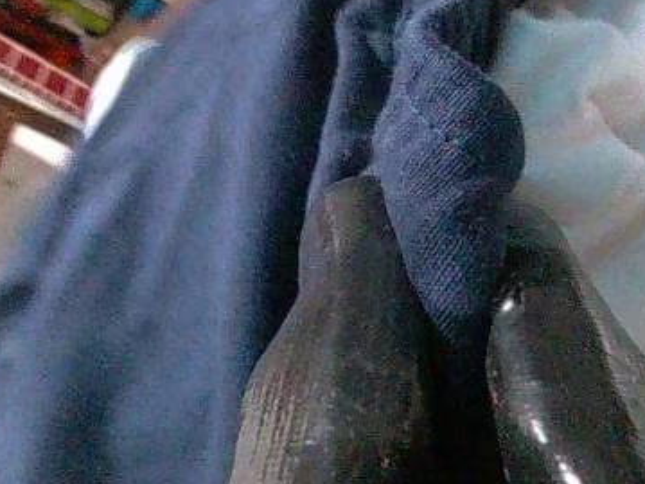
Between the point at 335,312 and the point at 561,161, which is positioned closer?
the point at 335,312

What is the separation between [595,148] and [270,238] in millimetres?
52

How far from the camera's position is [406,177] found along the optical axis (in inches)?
2.92

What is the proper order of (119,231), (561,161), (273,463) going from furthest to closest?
(119,231) > (561,161) > (273,463)

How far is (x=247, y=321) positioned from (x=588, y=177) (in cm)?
5.6

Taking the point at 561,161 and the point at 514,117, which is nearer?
the point at 514,117

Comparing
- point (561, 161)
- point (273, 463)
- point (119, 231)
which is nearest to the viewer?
point (273, 463)

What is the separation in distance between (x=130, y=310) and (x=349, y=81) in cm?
7.0

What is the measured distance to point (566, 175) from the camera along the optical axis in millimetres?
100

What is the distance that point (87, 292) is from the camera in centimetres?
16.8

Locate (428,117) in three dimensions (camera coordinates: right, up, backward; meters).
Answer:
(0.011, 0.013, -0.074)

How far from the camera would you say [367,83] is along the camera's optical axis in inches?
4.61

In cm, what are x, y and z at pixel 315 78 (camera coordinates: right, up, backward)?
(-0.1, 3.0, -13.2)

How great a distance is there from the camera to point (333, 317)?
67 mm

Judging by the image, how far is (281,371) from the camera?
2.57 inches

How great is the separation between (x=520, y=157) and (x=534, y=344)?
20 mm

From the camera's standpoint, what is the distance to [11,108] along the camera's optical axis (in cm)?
109.7

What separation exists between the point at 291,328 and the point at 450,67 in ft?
0.10

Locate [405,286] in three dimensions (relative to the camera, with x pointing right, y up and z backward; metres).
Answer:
(0.008, -0.004, -0.070)

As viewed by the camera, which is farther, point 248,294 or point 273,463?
point 248,294

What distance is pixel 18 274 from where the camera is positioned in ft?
0.64

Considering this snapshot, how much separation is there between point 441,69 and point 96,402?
102 mm

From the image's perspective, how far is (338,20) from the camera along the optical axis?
136 millimetres
